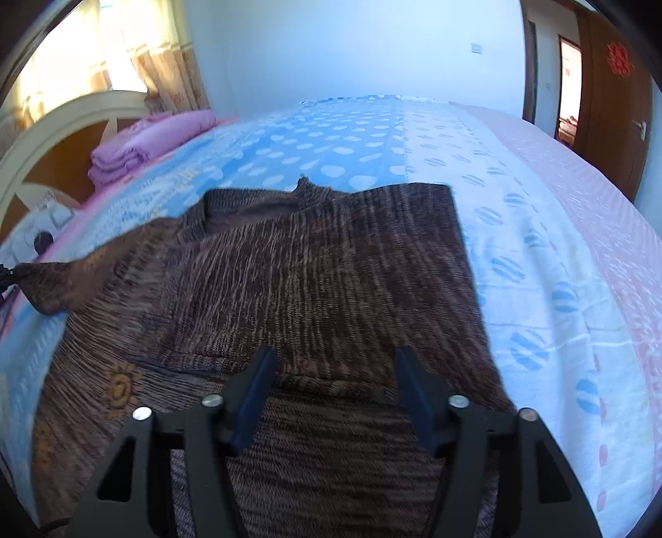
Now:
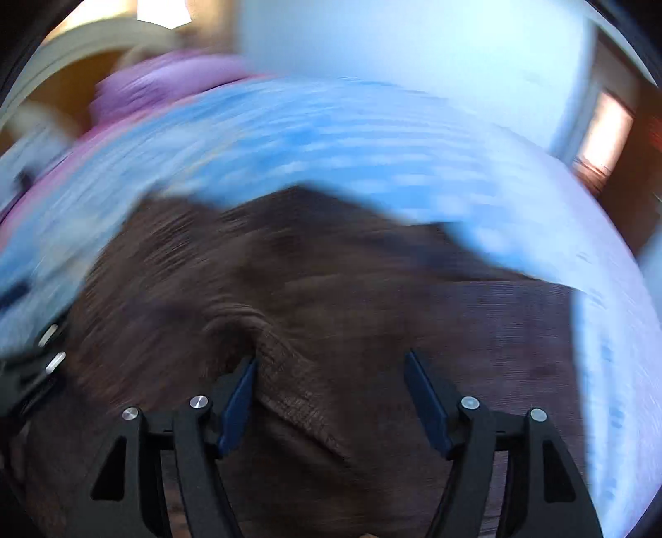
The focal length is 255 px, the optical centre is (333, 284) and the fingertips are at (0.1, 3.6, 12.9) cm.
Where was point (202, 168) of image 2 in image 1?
[169, 200]
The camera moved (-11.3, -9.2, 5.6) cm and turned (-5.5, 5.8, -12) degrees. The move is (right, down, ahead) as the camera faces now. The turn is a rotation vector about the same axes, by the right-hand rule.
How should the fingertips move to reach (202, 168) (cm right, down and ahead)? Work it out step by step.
Match in image 1: (169, 200)
Lens distortion: too large to triangulate
Depth by eye ≈ 23.6 cm
Right of the camera ≈ -14.8 cm
Down from the camera ≈ -13.0 cm
Offset = (right, down, depth) − fingertips = (-14.8, -13.0, 23.6) − (0.1, 3.6, 12.9) = (-14.9, -16.6, 10.7) cm
Would the fingertips close on that exact spot? no
